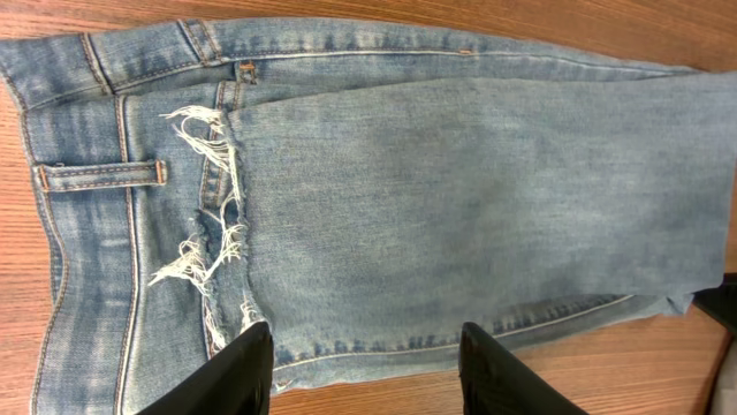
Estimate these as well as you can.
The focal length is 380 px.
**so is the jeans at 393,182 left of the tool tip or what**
No.

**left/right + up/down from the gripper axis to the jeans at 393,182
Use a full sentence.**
The alignment correction needed for the jeans at 393,182 in the gripper's own frame is 1.6cm right and 2.1cm down.

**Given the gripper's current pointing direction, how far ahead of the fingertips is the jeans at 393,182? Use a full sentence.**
To be level with the jeans at 393,182, the gripper must still advance 15.9cm.

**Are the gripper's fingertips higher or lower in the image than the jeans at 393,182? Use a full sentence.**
The gripper's fingertips are lower in the image.

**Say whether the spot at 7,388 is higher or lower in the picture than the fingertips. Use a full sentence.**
The spot at 7,388 is lower in the picture.

